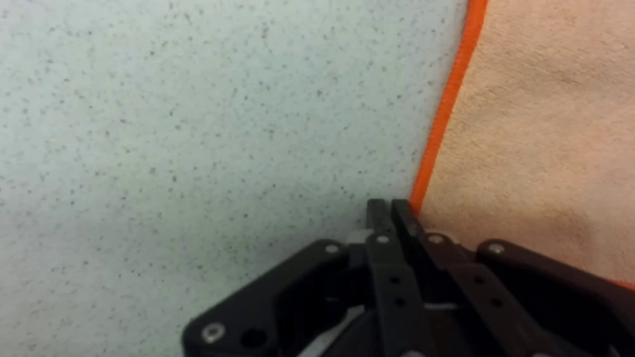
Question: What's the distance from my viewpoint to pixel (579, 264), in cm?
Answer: 18.4 cm or so.

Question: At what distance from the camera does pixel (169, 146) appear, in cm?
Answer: Its depth is about 16.1 cm.

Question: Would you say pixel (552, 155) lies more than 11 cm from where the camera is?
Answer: Yes.

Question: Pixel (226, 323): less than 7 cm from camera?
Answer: No.

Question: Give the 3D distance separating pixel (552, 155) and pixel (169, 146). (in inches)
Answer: I get 6.9 in.

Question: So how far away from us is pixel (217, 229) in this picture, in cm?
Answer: Pixel (217, 229) sits about 17.2 cm away.

